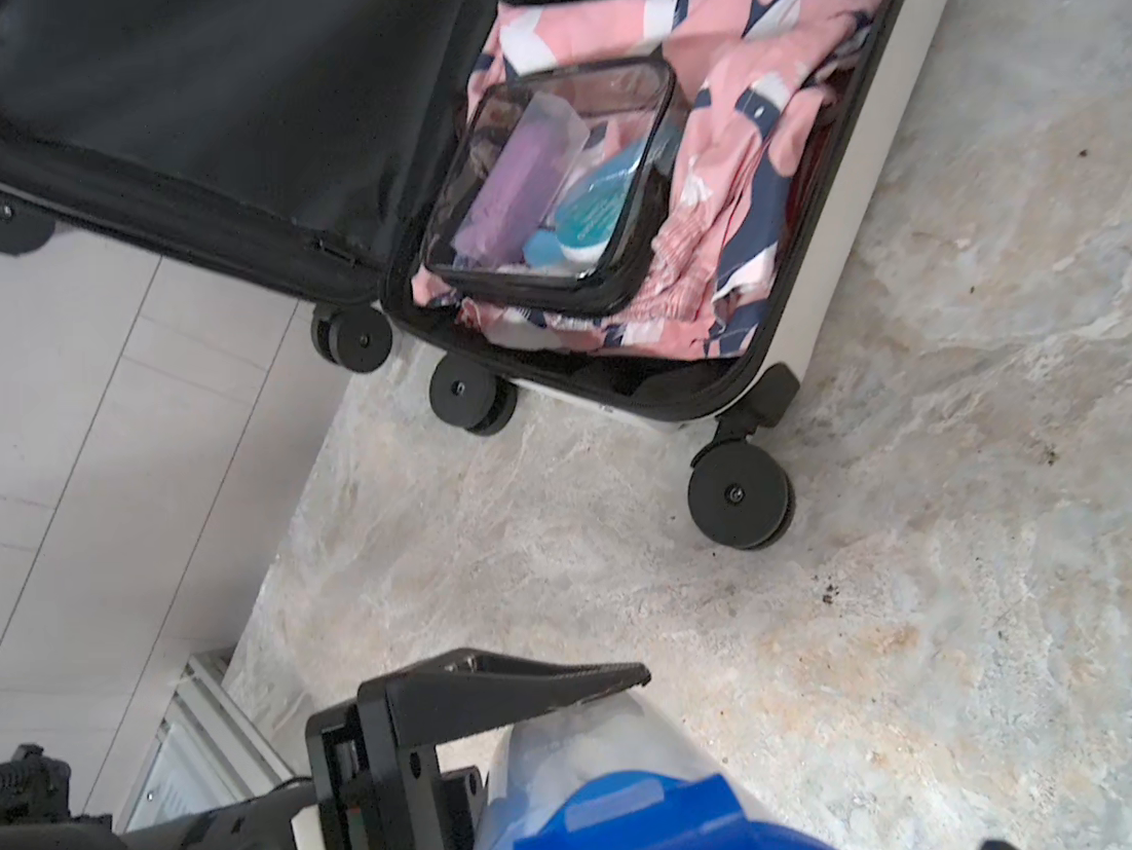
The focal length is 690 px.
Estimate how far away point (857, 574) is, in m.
0.398
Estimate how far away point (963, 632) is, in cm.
36.4
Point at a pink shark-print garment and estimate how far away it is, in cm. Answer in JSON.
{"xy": [815, 21], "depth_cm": 38.0}
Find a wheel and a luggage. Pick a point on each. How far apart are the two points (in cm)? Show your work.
Wheel: pixel (740, 492), depth ≈ 40.6 cm
Luggage: pixel (171, 21), depth ≈ 48.8 cm
Offset in the image plane ≈ 49.7 cm
Depth offset = 48.8 − 40.6 = 8.2 cm
Distance = √(offset in the image plane² + depth offset²) = √(49.7² + 8.2²) = 50.4 cm
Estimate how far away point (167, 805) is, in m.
0.697
